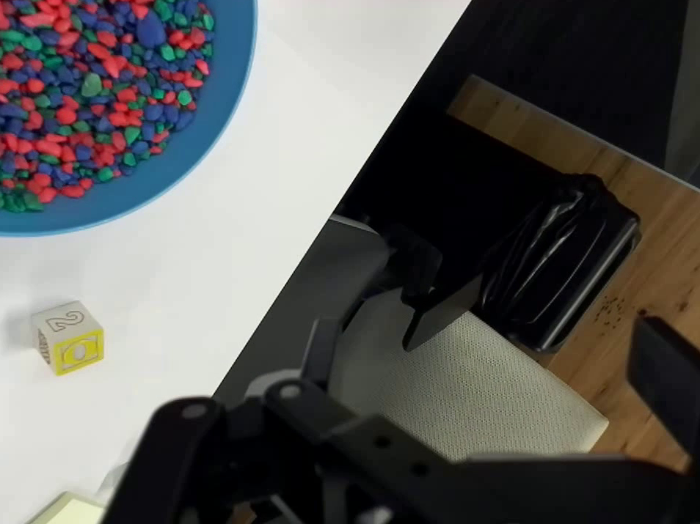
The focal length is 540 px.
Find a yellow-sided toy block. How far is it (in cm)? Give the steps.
Location: (70, 330)
Opposite edges: (60, 306), (79, 368)
Size in the image = sqrt((79 - 60)^2 + (368 - 306)^2) = 65 px
Physical size: about 4.3 cm
Distance = focal length * physical size / size in the image = 540 * 4.3 / 65 = 35.7 cm
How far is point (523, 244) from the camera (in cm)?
160.7
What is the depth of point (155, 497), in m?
0.085
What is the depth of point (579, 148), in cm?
184.8
